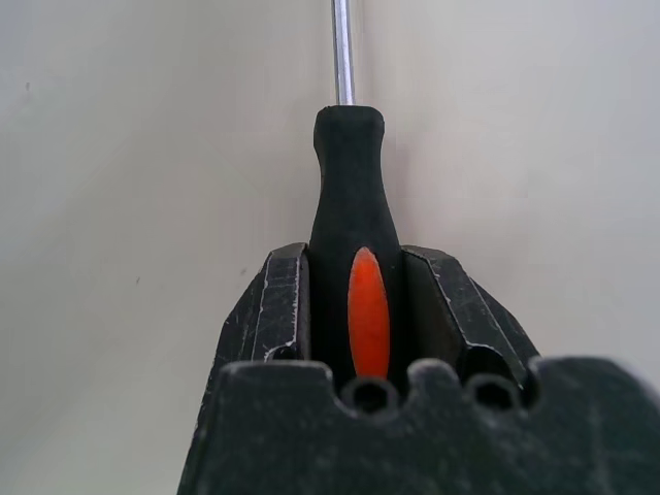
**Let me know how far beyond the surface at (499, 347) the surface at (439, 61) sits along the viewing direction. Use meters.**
0.062

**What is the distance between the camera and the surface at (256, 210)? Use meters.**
0.110

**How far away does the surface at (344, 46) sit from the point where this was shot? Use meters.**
0.118

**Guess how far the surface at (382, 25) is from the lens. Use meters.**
0.126

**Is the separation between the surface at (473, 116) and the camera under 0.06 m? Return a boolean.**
false

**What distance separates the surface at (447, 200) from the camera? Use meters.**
0.113

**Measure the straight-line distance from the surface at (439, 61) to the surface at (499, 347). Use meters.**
0.095

